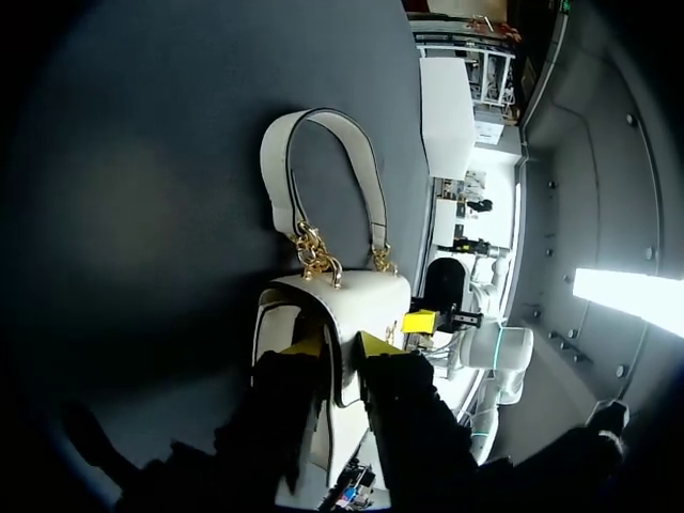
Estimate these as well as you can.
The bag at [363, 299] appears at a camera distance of 130mm.
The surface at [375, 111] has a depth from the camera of 223mm.
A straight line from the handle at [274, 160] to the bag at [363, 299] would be 89mm long.
